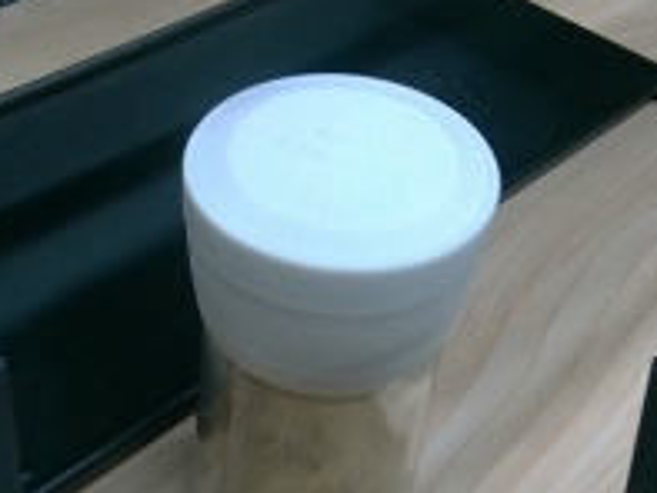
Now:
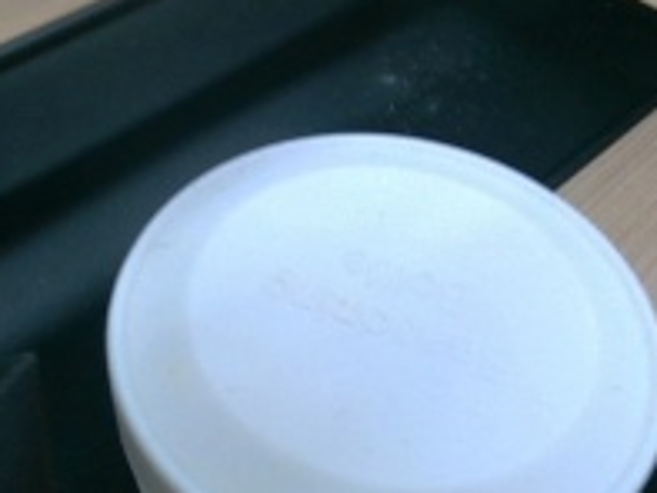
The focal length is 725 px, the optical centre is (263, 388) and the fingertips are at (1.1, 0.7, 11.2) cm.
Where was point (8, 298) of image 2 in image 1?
[75, 253]
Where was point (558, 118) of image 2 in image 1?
[527, 128]
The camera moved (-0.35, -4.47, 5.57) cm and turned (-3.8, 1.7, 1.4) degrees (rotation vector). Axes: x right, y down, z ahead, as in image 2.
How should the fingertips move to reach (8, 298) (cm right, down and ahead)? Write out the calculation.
In image 1: (75, 253)
Lens distortion: small
Corrected for the turn = (75, 253) rotated by (3.8, -1.7, -1.4) degrees = (45, 206)
Disparity in y = 206 - 298 = -92 px
Pixels from centre = 206 - 388 = -182 px
Depth = (focal length * move down - pixels from centre * move ahead) / disparity = (725 * (-4.47) - (-182) * 5.57) / (-92) = (-3240.75 - (-1013.74)) / (-92) = -2227.01 / (-92) = 24.2 cm
Right of the camera = (x - centre x) * depth / focal length = (8 - 263) * 24.2 / 725 = -8.5 cm
Down from the camera = (y - centre y) * depth / focal length = (298 - 388) * 24.2 / 725 = -3.0 cm
From the fingertips = (right, down, depth) - fingertips = (-8.5, -3.0, 24.2) - (1.1, 0.7, 11.2) = (-9.6, -3.7, 13.0) cm
Between the fingers? no
